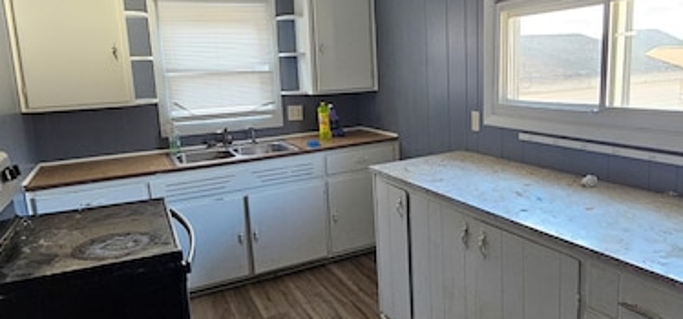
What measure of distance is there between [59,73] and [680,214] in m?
3.02

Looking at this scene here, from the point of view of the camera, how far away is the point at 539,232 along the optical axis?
1.46 meters

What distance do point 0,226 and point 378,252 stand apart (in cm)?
162

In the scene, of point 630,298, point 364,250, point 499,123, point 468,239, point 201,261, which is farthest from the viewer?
point 364,250

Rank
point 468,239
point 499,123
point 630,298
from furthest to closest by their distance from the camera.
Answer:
point 499,123 → point 468,239 → point 630,298

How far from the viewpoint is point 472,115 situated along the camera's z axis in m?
2.63

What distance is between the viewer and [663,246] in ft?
4.16

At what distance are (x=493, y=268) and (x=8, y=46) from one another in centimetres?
256

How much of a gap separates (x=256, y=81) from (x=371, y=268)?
159cm

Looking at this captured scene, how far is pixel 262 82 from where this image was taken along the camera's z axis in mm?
3492

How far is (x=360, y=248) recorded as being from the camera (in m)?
3.40

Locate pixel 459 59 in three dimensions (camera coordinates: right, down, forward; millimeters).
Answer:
(684, -582, 2672)

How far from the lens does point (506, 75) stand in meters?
2.43

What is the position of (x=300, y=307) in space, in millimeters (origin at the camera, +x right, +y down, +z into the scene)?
(-235, 860, 2789)

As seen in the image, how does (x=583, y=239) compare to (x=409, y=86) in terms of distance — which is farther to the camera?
(x=409, y=86)

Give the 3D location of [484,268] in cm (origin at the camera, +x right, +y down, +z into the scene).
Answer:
(53, 40, 174)

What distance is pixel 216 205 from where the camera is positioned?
9.46ft

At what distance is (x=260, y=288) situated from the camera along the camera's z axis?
3039 millimetres

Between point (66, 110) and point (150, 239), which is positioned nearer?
point (150, 239)

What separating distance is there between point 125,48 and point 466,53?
6.65ft

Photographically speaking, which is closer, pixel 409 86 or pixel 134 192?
pixel 134 192

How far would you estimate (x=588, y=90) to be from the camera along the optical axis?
2047mm

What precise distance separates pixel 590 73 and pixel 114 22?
2590 mm
